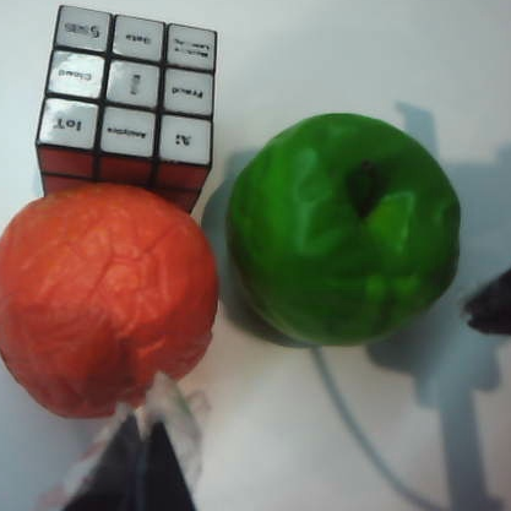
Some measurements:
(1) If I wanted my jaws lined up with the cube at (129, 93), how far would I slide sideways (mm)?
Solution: Left: 14 mm
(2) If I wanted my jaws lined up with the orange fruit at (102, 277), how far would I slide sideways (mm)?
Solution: Left: 16 mm
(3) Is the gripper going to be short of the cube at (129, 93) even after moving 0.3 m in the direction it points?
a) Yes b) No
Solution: b) No
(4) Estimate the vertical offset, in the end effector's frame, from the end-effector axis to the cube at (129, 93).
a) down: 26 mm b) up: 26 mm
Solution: b) up: 26 mm
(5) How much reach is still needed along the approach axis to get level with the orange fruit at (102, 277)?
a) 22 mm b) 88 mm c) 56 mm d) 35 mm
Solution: c) 56 mm
